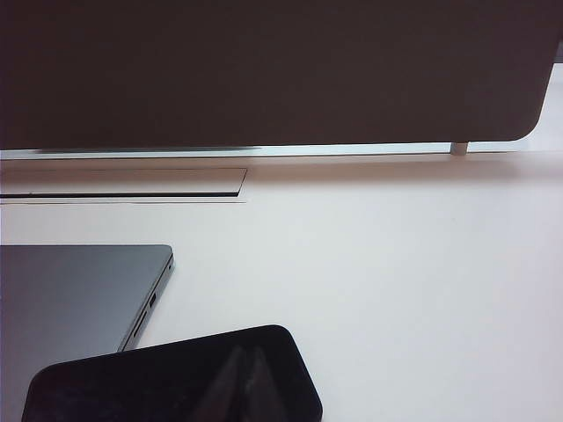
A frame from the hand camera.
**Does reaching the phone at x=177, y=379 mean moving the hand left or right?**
left

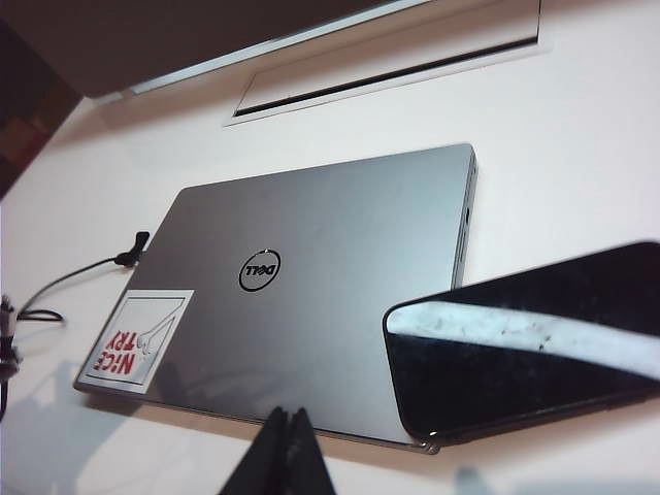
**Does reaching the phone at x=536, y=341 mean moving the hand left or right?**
right

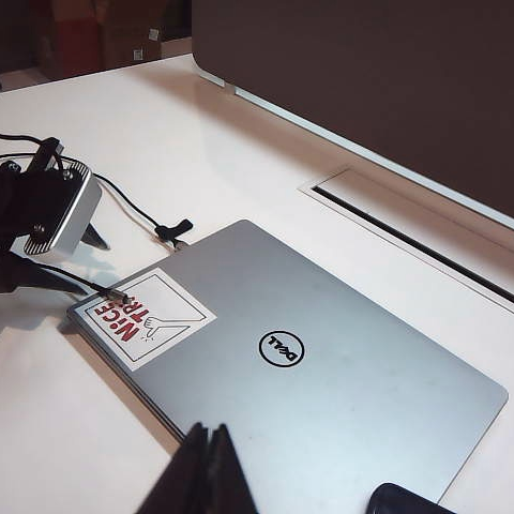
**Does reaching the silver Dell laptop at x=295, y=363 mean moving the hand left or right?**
right

